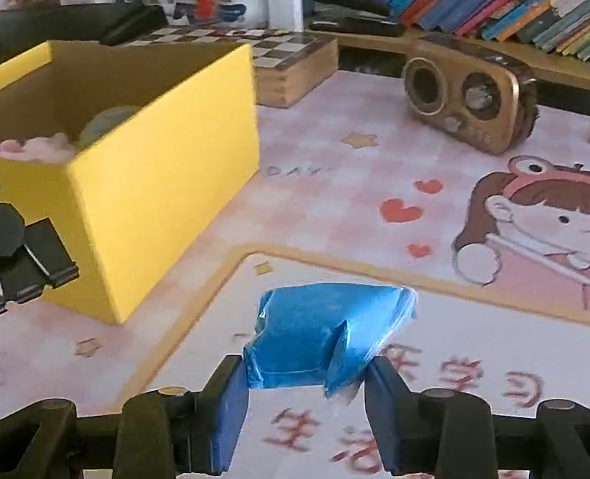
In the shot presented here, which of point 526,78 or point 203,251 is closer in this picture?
point 203,251

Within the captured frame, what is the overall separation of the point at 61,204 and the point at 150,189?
0.071 m

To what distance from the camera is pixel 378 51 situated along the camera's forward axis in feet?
2.339

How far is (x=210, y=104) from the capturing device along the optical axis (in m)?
0.392

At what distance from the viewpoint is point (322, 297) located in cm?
14.5

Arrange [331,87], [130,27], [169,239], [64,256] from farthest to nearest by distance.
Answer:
[130,27] > [331,87] > [169,239] > [64,256]

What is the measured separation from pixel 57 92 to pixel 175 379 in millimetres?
371

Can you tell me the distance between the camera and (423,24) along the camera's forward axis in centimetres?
69.7

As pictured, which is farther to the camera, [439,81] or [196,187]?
[439,81]

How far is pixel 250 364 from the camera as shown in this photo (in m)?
0.129

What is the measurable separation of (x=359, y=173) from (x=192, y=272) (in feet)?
0.596

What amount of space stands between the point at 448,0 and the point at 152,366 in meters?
0.601

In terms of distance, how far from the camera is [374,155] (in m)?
0.507

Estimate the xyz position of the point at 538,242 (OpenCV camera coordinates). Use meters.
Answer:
(0.186, 0.002, 0.392)

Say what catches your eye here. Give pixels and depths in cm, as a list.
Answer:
- yellow box (146, 199): 34.3 cm
- blue packet (324, 339): 13.0 cm
- binder clip (18, 276): 18.6 cm

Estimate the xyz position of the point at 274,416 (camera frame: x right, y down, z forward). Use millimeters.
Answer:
(-11, 95, 284)

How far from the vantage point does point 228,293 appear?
0.364 m

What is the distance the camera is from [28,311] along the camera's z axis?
1.166 feet
